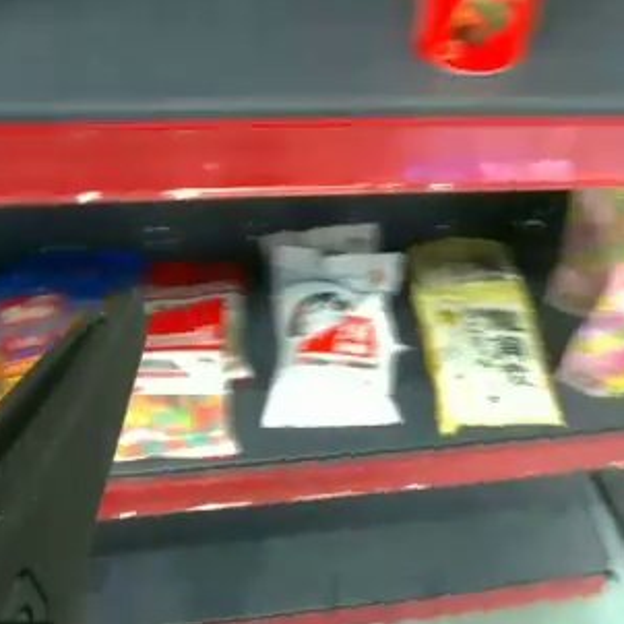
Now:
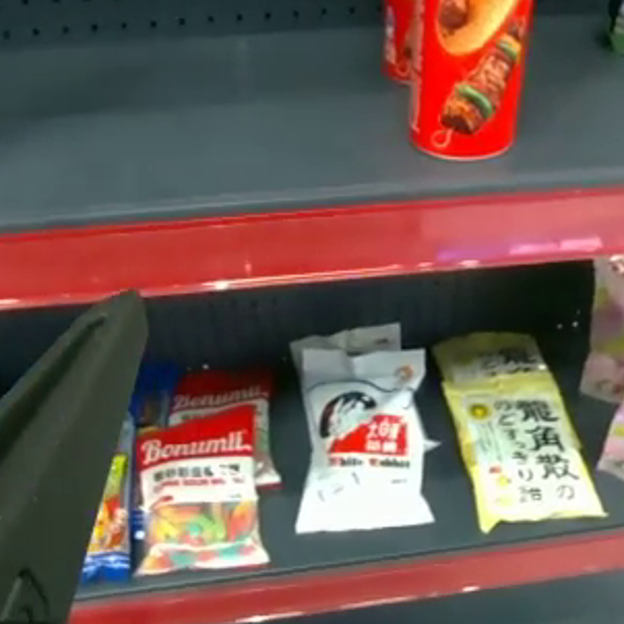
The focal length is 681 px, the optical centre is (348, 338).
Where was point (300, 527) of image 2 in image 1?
[267, 422]
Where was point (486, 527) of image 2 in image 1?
[447, 430]
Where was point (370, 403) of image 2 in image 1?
[341, 304]
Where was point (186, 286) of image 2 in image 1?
[163, 193]
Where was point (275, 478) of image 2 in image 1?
[246, 373]
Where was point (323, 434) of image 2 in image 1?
[292, 333]
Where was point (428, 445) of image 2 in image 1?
[397, 349]
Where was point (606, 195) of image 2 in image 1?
[606, 125]
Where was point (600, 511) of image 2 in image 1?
[556, 420]
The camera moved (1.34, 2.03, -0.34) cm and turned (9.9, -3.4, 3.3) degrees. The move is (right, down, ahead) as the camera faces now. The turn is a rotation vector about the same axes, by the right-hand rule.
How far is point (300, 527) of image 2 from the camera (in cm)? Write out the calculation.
Same point in image 1: (267, 422)
Lens distortion: small
Without the rotation = (267, 422) rotated by (-9.9, 3.4, -3.3) degrees = (314, 548)
Disparity in y = 548 - 527 = 21 px
Pixels from centre = 548 - 338 = 210 px
Depth = (focal length · move down - pixels from centre · move ahead) / disparity = (681 · 2.03 - 210 · (-0.34)) / 21 = (1382.43 - (-71.4)) / 21 = 1453.83 / 21 = 69.2 cm
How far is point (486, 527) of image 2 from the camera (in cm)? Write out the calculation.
Same point in image 1: (447, 430)
Lens distortion: small
Without the rotation = (447, 430) rotated by (-9.9, 3.4, -3.3) degrees = (502, 548)
Disparity in y = 548 - 527 = 21 px
Pixels from centre = 548 - 338 = 210 px
Depth = (focal length · move down - pixels from centre · move ahead) / disparity = (681 · 2.03 - 210 · (-0.34)) / 21 = (1382.43 - (-71.4)) / 21 = 1453.83 / 21 = 69.2 cm
